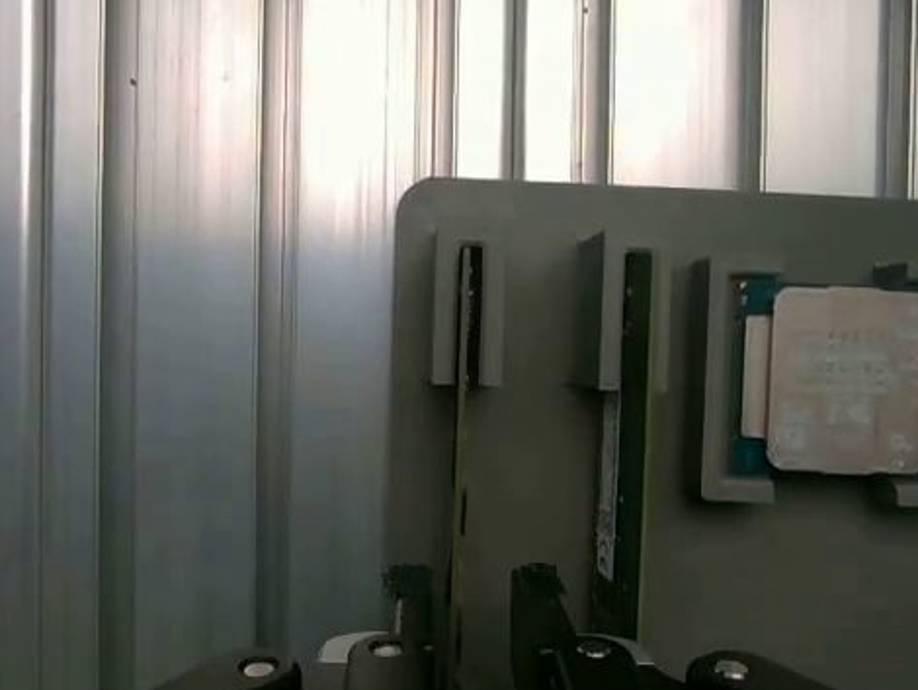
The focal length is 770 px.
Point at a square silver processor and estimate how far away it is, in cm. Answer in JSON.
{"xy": [850, 380], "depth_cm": 17.7}
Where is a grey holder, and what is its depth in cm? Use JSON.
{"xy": [538, 464], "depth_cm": 18.8}
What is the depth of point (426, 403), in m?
0.190
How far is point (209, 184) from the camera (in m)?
0.193
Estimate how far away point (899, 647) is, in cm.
19.1
